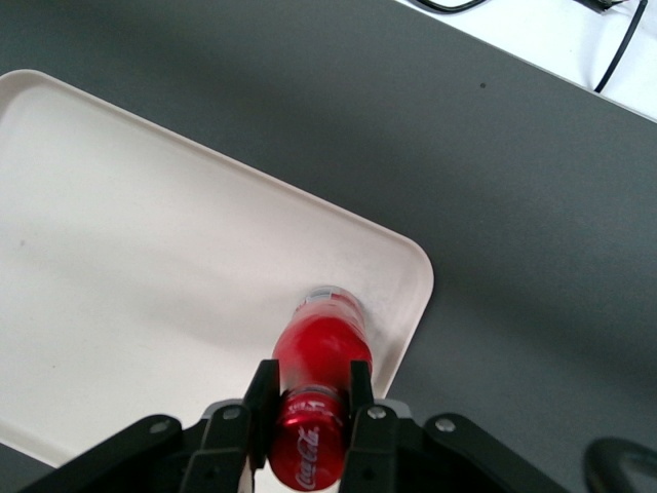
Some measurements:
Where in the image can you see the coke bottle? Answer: (315,381)
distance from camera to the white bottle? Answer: I don't see the white bottle anywhere in the frame.
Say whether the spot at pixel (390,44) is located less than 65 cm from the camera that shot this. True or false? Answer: True
